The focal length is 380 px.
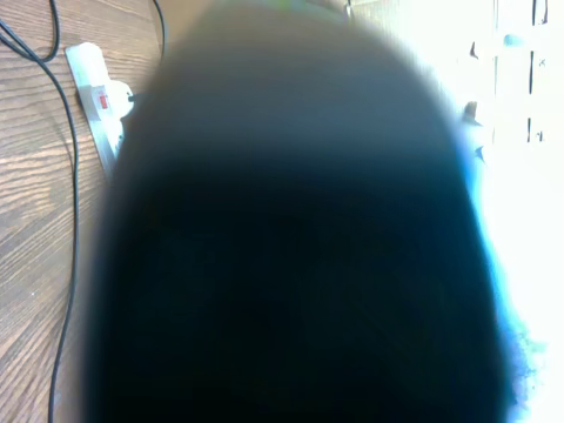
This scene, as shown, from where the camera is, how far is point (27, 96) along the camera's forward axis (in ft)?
1.389

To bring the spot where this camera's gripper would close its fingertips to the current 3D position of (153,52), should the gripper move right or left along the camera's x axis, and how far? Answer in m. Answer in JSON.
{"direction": "left", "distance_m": 0.282}

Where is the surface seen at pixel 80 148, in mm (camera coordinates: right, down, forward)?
(-277, -86, 512)

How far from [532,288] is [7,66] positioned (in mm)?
1216

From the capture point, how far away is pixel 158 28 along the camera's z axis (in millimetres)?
882

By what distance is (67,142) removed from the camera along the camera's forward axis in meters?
0.485

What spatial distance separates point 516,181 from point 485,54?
0.316m

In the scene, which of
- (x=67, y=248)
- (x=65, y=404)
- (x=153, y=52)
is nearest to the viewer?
(x=65, y=404)

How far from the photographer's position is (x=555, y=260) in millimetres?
1010

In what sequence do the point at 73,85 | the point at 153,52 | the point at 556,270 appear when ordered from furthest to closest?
the point at 556,270, the point at 153,52, the point at 73,85

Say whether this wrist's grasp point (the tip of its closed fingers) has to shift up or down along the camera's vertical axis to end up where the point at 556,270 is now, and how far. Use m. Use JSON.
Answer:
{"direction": "down", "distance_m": 0.122}

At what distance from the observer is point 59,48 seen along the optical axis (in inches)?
19.53

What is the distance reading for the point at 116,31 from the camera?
0.667 m

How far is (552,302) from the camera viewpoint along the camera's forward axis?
1043 millimetres

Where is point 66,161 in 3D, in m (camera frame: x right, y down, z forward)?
(-0.276, -0.064, 0.476)

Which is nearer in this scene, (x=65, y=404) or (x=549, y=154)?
(x=65, y=404)

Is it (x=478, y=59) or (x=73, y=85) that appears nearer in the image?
(x=73, y=85)

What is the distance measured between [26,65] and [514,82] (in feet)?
3.130

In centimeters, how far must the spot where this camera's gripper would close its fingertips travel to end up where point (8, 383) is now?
37.6

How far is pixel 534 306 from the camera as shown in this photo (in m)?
1.051

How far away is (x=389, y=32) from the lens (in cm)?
88.1

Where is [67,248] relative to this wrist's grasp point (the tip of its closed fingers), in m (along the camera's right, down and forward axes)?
(-0.258, 0.011, 0.359)

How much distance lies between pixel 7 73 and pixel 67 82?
0.108 m

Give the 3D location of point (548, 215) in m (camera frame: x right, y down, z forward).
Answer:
(0.669, 0.011, 0.978)

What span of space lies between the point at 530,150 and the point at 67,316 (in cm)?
101.9

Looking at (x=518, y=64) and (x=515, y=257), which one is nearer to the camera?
(x=518, y=64)

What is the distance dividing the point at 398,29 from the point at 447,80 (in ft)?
0.532
